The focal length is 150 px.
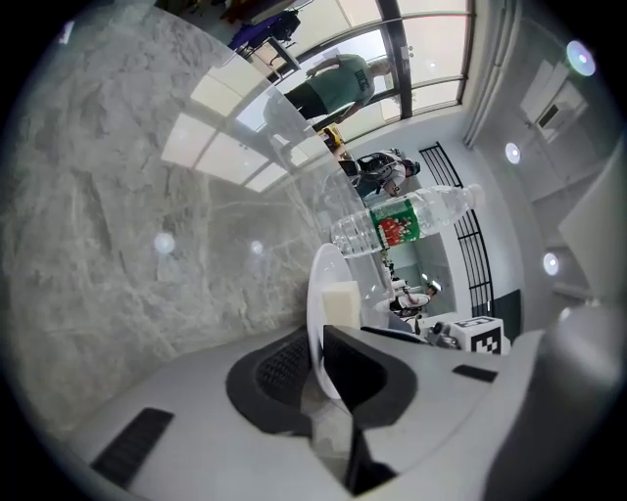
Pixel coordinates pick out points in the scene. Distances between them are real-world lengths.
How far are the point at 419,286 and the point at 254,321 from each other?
271.44 inches

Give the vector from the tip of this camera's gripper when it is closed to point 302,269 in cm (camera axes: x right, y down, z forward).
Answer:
(-2.0, -3.6, 2.7)

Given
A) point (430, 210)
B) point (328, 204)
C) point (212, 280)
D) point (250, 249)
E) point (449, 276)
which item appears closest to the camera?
point (212, 280)

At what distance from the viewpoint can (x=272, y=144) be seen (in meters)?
0.151

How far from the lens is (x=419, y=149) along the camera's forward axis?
3566 mm

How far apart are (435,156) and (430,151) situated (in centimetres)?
23.0

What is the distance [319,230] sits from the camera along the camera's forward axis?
0.195 m

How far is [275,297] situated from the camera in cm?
9.9

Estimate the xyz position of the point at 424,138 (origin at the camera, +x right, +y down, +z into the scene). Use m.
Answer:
(3.227, -3.326, 3.128)

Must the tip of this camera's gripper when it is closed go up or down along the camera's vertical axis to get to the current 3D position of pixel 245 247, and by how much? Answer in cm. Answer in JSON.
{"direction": "up", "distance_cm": 5.6}

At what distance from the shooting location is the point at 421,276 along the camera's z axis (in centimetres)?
527.8

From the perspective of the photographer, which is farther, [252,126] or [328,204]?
[328,204]

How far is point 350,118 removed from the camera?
9.401ft

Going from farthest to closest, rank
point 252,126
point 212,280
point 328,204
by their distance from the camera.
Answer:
1. point 328,204
2. point 252,126
3. point 212,280

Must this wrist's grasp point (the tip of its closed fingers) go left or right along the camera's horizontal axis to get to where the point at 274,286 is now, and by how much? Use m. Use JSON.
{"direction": "left", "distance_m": 0.037}

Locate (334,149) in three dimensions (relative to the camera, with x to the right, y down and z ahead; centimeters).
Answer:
(49.6, -262.1, 335.1)

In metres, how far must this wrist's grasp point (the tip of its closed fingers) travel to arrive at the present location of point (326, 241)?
0.116

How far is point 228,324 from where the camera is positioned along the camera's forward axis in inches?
2.57

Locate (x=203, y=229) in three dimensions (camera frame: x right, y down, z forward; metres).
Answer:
(-0.059, -0.011, 0.067)

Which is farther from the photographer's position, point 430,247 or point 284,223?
point 430,247

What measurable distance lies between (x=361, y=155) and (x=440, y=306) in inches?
223.47

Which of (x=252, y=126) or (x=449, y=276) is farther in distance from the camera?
(x=449, y=276)

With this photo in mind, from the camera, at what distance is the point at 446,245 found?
332.4 cm

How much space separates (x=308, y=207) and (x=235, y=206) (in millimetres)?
107

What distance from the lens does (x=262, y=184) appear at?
0.118 meters

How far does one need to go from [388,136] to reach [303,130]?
4.428m

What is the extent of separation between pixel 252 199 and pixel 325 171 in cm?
27.3
